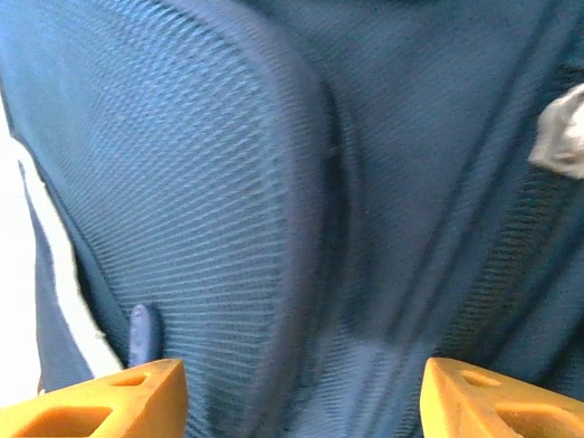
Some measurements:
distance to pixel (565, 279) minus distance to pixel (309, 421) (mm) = -29
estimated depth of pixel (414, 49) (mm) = 80
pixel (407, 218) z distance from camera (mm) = 87
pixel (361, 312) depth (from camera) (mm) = 96
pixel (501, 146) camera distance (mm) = 77
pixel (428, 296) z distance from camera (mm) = 88
